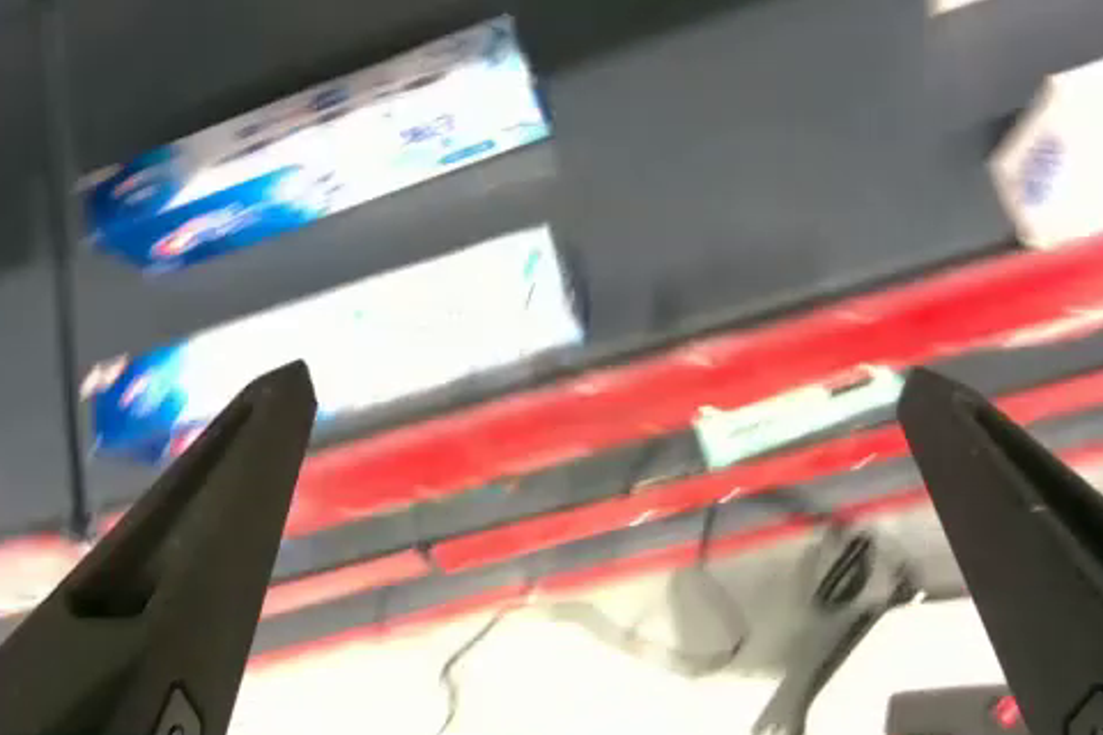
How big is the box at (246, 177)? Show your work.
Actual size ≈ 19.8 cm
Opposite edges: (93, 234), (529, 75)
Apparent size = √((529 - 93)² + (234 - 75)²) = 464 px
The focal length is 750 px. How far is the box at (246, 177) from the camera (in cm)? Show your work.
Distance from the camera = focal length · actual size / apparent size = 750 · 19.8 / 464 = 32.0 cm
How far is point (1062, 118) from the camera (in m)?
0.241
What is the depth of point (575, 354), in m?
0.308
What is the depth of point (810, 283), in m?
0.296
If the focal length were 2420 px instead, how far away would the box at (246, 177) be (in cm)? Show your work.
Distance from the camera = focal length · actual size / apparent size = 2420 · 19.8 / 464 = 103.3 cm
